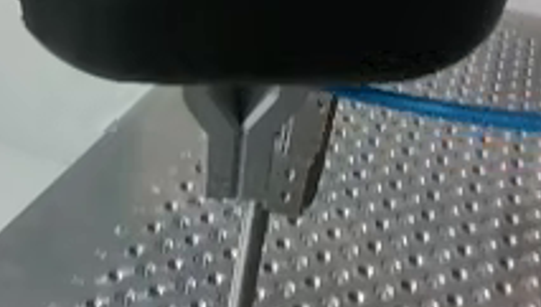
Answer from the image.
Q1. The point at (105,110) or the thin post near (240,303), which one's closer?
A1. thin post near (240,303)

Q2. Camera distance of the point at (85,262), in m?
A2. 0.345

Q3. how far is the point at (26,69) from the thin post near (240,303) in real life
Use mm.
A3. 1367

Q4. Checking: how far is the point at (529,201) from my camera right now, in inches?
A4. 17.5

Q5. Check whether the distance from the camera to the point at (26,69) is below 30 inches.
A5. No

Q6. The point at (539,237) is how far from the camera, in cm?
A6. 41.9

